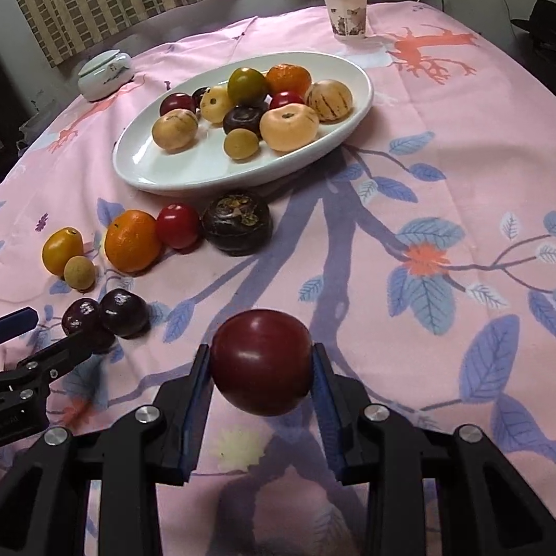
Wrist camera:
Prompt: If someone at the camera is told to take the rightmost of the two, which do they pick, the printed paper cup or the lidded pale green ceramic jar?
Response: the printed paper cup

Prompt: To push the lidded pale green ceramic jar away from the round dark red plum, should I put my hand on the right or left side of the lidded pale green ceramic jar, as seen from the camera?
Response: right

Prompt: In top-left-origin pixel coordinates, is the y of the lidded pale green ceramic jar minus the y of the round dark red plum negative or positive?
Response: negative

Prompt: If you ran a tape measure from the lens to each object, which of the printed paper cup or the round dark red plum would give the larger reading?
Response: the printed paper cup

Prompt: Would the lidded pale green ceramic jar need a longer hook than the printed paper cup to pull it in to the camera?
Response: yes

